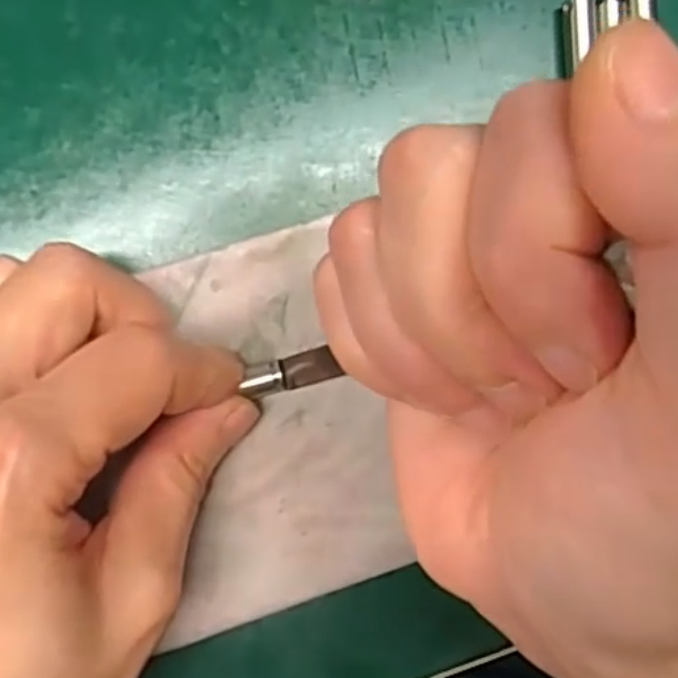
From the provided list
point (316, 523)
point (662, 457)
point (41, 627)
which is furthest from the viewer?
point (316, 523)

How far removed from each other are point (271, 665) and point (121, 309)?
0.10 m

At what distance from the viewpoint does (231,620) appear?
0.19 meters

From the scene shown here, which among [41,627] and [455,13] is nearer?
[41,627]

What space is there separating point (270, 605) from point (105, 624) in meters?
0.06

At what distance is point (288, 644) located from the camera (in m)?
0.20

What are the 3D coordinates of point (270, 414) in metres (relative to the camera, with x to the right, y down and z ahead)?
(-0.017, 0.018, 0.194)

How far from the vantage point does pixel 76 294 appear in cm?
15.5

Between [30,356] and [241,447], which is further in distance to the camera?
[241,447]

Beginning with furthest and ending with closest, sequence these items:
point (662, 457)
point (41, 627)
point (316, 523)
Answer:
point (316, 523)
point (41, 627)
point (662, 457)

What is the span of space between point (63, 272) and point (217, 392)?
42mm

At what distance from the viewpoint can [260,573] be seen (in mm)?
192

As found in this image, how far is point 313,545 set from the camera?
19.2 cm

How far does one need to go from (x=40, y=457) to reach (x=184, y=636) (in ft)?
0.27

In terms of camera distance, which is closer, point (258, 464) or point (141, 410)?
point (141, 410)

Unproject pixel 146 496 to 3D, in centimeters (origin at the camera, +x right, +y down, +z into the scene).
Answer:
(-4.0, 3.2, 16.4)

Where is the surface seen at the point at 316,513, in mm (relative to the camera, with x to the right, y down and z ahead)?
(-6, 41, 191)

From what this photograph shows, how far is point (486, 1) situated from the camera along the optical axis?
0.637 ft

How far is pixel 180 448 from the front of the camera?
6.75 inches

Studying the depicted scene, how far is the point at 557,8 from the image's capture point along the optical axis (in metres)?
0.20

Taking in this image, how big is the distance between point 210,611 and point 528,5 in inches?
6.63

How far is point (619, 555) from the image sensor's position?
0.10m

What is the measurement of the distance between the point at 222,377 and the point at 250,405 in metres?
0.01
